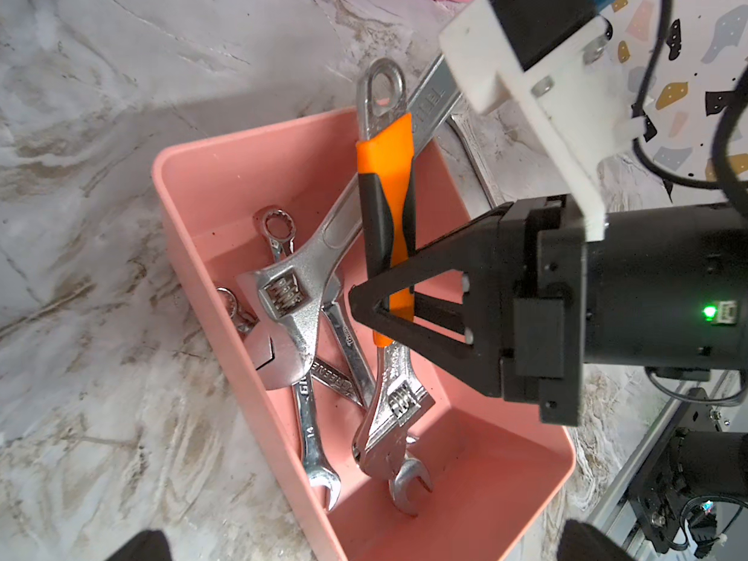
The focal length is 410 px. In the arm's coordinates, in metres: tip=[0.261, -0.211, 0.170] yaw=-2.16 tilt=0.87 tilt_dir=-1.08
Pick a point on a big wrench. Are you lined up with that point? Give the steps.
Big wrench: pixel (282, 291)
Where the gripper would land if lowered vertically: (229, 480)
Offset right in the picture ≈ 0.012 m
Offset up in the picture ≈ 0.095 m
Picture right, in the arm's axes = (cos(yaw), sin(yaw)) = (cos(-2.16), sin(-2.16)) = (-0.556, -0.831)
Picture up, in the arm's axes = (-sin(yaw), cos(yaw)) = (0.831, -0.556)
Move = offset right × picture right + offset up × picture up = 0.012 × (-0.556, -0.831) + 0.095 × (0.831, -0.556) = (0.072, -0.063) m
New position = tip + move = (0.261, -0.211) + (0.072, -0.063) = (0.333, -0.274) m
Distance to move = √(0.072² + (-0.063)²) = 0.096 m
Lined up (within 0.02 m)? 0.096 ≥ 0.02, so no
